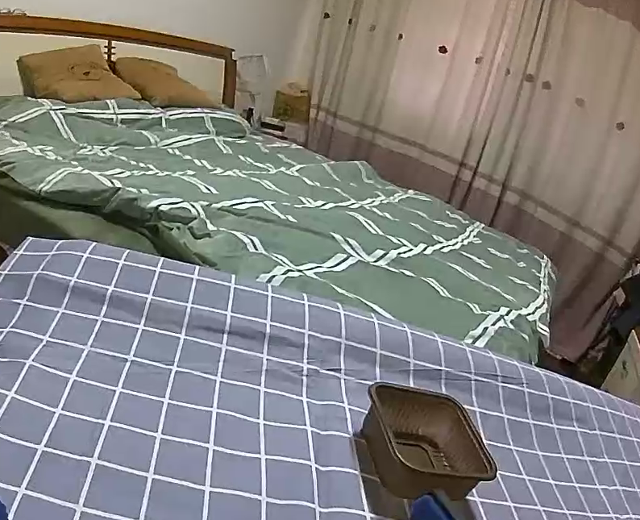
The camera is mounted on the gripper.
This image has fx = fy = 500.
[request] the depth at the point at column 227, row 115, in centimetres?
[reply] 244.3 cm
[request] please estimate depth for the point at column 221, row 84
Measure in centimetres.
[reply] 290.5 cm
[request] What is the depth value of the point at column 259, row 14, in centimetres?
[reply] 304.4 cm
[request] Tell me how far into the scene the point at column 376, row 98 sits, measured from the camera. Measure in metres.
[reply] 3.207 m
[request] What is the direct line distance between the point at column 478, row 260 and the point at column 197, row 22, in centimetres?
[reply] 210.9 cm
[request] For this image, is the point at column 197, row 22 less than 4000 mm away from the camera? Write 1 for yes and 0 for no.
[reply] 1
